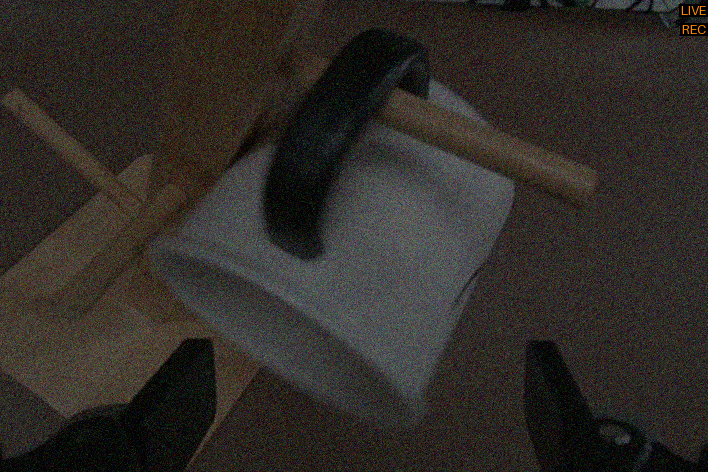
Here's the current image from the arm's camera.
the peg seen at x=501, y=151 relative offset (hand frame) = Right 3.2 cm, up 6.5 cm and back 2.2 cm.
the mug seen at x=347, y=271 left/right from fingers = Left 0.5 cm.
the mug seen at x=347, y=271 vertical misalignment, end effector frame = Up 3.3 cm.
